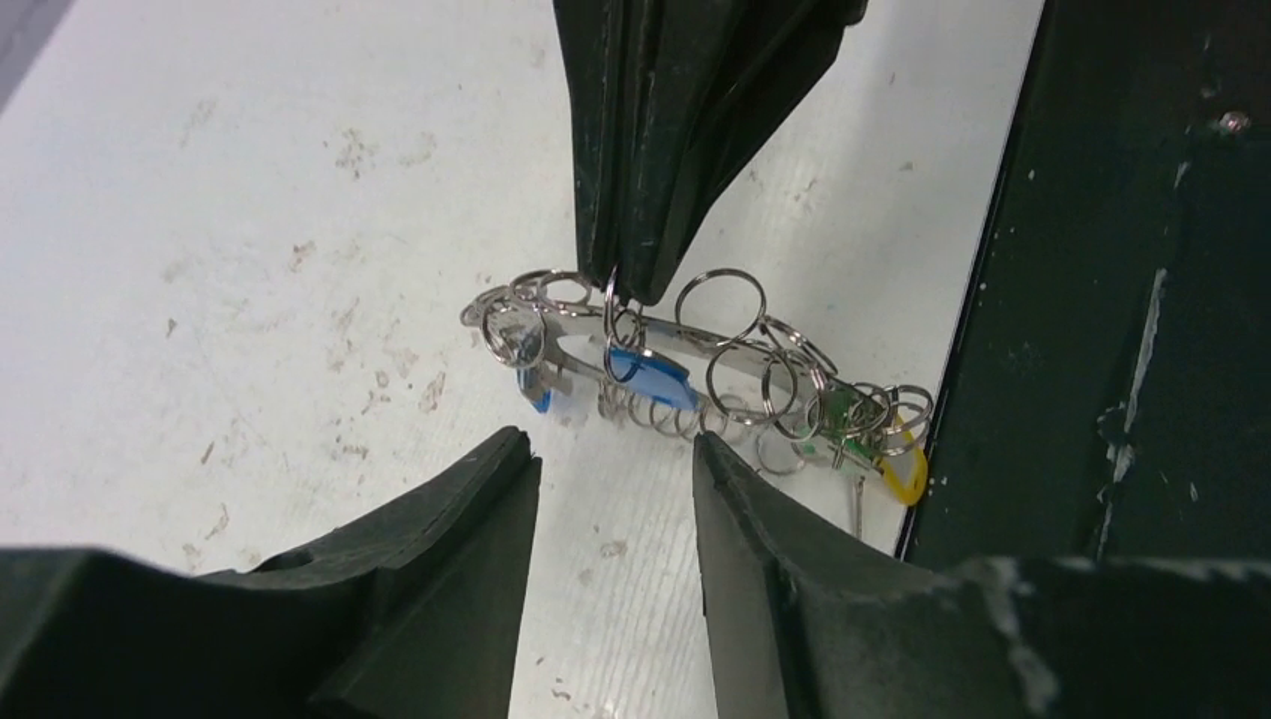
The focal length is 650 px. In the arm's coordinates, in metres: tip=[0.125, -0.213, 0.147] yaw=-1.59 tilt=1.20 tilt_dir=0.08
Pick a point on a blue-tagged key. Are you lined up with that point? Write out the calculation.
Blue-tagged key: at (660, 378)
Where the gripper would land if lowered vertically: (700, 502)
Offset right in the picture ≈ 0.009 m (measured in the arm's xy plane; from this camera angle, the point appears left of the landing spot)
Offset up in the picture ≈ 0.018 m
Picture right, in the arm's axes = (cos(yaw), sin(yaw)) = (cos(-1.59), sin(-1.59)) = (-0.019, -1.000)
Picture up, in the arm's axes = (-sin(yaw), cos(yaw)) = (1.000, -0.019)
Move = offset right · picture right + offset up · picture up = 0.009 · (-0.019, -1.000) + 0.018 · (1.000, -0.019) = (0.018, -0.009) m
Goal = tip + move = (0.125, -0.213) + (0.018, -0.009) = (0.143, -0.222) m
Distance to move = √(0.018² + (-0.009)²) = 0.02012 m
Lined up (within 0.02 m)? 0.02012 ≥ 0.02, so no
